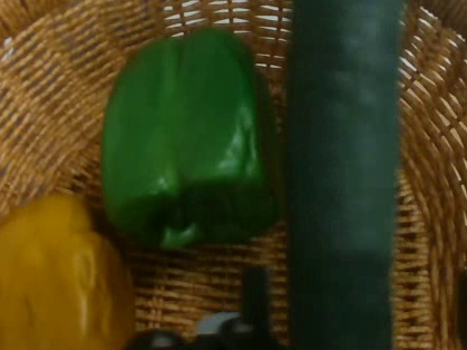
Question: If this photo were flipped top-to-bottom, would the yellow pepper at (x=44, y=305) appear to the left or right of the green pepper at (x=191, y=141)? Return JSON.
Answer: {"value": "left"}

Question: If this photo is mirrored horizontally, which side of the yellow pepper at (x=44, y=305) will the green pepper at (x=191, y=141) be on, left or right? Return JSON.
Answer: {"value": "left"}

